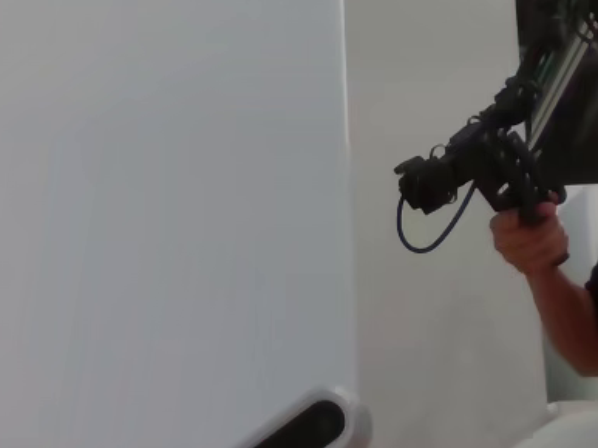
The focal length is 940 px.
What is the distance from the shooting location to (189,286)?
830mm

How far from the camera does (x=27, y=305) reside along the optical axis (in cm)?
83.1

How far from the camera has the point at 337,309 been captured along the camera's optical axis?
32.19 inches

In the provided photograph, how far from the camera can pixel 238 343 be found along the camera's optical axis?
813 millimetres

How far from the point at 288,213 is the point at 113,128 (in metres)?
0.182

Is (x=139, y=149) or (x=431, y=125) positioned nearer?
(x=139, y=149)

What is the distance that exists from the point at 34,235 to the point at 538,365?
4.544 ft

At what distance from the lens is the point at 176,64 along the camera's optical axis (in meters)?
0.890

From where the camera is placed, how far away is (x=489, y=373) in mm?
1982

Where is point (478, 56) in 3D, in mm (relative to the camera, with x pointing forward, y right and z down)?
(2178, 416, -390)

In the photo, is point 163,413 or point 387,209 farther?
point 387,209

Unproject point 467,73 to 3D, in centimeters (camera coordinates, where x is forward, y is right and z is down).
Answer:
(216.9, 39.0, -34.9)

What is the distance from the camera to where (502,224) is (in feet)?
3.465

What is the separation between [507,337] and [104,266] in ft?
4.359

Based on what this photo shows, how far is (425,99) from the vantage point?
7.093 ft

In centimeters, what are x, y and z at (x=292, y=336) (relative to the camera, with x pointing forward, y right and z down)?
(81.3, -0.5, 9.7)

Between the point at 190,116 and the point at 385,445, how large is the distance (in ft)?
4.146

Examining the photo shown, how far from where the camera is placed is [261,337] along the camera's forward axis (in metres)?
0.814

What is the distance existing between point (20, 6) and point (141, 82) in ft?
0.466

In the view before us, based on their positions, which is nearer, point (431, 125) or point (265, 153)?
point (265, 153)

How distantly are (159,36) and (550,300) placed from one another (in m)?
0.541
